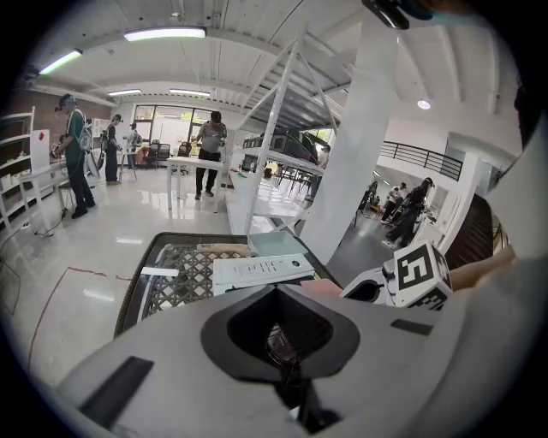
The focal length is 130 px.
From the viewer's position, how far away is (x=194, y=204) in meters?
2.026

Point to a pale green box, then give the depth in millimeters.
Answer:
(276,243), 551 millimeters

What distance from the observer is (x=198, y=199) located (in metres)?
2.228

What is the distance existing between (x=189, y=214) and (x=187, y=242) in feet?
5.387

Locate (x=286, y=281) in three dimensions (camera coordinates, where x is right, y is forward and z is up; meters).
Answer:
(0.027, 0.276, -0.144)

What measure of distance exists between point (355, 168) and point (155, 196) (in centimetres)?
297.3

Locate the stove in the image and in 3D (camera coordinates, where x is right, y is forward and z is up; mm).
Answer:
[256,269], at (-42, 286, -116)

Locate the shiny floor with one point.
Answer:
(77,256)

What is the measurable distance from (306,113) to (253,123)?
3.004 ft

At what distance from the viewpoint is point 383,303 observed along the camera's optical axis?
145 millimetres

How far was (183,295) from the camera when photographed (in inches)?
9.90

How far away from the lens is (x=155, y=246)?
0.331m

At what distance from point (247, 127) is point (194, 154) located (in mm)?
3176

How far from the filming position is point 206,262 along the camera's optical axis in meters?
0.373

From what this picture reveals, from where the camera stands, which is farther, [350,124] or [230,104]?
[230,104]

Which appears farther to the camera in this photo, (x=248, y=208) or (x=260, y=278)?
(x=248, y=208)

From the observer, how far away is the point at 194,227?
1.513m

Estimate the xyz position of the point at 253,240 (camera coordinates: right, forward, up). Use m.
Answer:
(-0.084, 0.497, -0.085)

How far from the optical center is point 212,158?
2.124 metres

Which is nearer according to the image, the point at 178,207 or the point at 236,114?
the point at 178,207

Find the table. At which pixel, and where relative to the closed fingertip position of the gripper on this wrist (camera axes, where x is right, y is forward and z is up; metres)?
(185, 269), offset (-0.269, 0.211, -0.094)
